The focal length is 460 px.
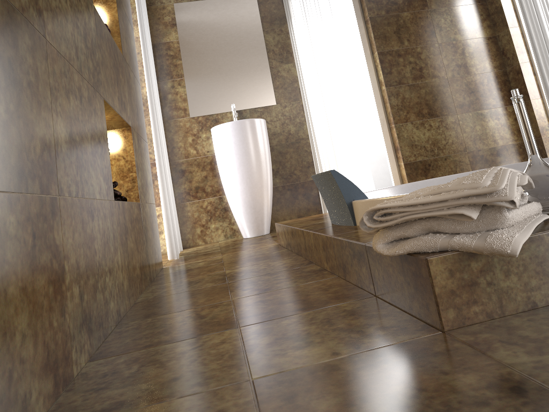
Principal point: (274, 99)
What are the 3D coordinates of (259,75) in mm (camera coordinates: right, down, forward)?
(-138, -212, 4191)

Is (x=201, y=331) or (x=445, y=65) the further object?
(x=445, y=65)

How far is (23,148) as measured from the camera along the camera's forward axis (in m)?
0.83

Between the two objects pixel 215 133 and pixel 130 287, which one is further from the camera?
pixel 215 133

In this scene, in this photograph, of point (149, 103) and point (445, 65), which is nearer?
point (149, 103)

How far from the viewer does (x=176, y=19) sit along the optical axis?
421 cm

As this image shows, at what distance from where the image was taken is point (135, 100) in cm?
251

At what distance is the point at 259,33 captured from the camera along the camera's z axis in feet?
14.1

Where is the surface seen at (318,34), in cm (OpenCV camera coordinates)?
(41, -61, 436)

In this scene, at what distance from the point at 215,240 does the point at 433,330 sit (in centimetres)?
321

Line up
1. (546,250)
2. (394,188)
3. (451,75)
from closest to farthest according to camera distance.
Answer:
(546,250) < (394,188) < (451,75)

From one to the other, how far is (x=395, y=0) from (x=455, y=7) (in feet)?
2.07

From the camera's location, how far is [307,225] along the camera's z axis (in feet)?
6.81

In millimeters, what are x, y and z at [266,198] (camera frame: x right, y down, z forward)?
(-61, 770, 3613)

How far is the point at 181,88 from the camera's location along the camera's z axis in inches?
161

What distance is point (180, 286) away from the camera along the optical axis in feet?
5.99

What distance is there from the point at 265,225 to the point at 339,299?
250 centimetres

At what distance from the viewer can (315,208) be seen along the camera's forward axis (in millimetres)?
3997

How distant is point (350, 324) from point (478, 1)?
14.6 ft

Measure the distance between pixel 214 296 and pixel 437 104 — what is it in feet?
11.2

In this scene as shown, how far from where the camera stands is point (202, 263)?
2.48 metres

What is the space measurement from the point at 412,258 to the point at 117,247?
100cm

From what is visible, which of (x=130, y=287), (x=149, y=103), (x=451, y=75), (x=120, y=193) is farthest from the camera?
(x=451, y=75)
